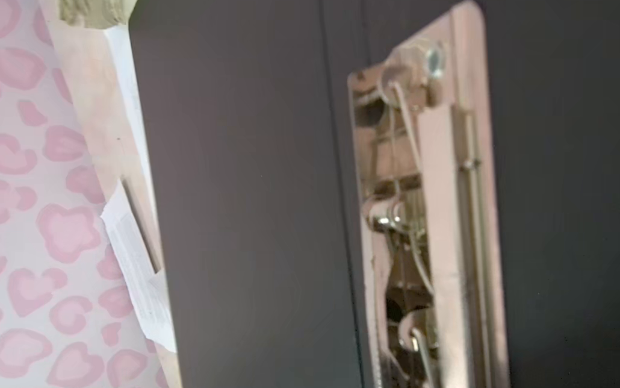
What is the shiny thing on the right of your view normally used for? Holding punched sheets in place.
In this picture, how far from the camera is the spot at pixel x=540, y=51 (cm)? Format: JSON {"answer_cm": 5.9}
depth of the spot at pixel x=428, y=228
Measure in cm. Format: JSON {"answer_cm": 8.3}
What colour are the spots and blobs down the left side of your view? They are pink.
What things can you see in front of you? I can see a dark folder with a shiny metal lever mechanism, some pieces of paper and a patterned surface.
Compare the depth of the metal spine clip at x=438, y=261 and the spot at pixel x=60, y=272. Which is farther? Format: JSON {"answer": "spot at pixel x=60, y=272"}
I'd like the distance from the camera to the spot at pixel x=399, y=257. Measure in cm. Format: JSON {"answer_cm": 9.3}
